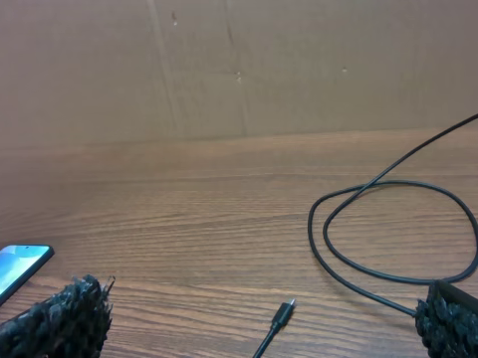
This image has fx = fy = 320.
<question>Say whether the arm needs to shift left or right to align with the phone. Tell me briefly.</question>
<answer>Compared with the jaws, the phone is off to the left.</answer>
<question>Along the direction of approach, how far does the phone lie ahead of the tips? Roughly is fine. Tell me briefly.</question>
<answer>Measured along the approach axis, the fingertips are short of the phone by 0.22 m.</answer>
